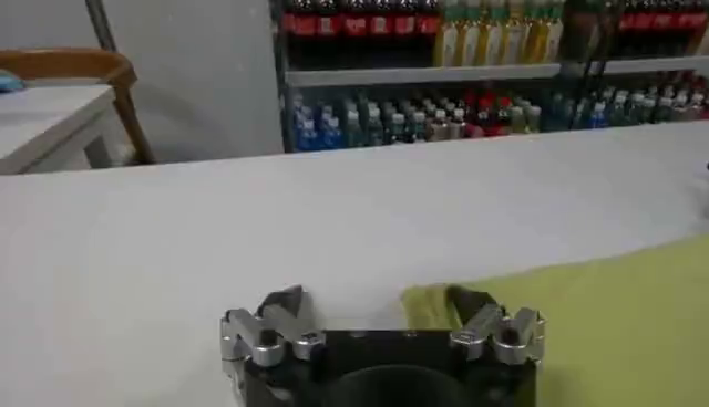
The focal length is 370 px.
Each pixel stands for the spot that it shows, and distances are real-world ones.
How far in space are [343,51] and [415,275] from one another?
38.62 inches

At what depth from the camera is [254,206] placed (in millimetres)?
318

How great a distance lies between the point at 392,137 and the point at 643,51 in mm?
943

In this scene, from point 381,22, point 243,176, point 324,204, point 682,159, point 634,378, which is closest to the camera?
point 634,378

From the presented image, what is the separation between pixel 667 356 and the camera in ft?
0.627

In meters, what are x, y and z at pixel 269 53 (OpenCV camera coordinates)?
(-0.355, -0.640, 1.506)

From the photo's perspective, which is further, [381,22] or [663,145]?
[381,22]

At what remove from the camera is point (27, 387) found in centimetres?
17.7

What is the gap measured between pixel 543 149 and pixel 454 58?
0.817m

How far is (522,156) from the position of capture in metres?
0.407

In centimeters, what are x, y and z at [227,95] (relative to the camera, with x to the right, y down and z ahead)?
(-55.4, -48.8, 157.9)

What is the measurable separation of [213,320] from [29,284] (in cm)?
13.2

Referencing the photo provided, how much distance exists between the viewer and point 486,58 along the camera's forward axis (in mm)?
1142

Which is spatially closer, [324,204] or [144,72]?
[324,204]

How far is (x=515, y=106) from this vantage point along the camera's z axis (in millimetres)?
1341

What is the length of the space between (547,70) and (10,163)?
1.340 m

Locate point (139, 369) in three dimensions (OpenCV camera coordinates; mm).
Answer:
(-110, 83, 185)

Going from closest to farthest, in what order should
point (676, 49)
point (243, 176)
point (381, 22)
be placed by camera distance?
1. point (243, 176)
2. point (381, 22)
3. point (676, 49)

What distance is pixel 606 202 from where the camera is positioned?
0.325 m

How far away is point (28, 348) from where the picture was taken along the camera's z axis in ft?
0.640

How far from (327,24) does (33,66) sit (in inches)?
38.19

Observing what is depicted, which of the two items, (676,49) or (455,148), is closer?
(455,148)

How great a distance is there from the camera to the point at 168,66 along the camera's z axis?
1.484 metres
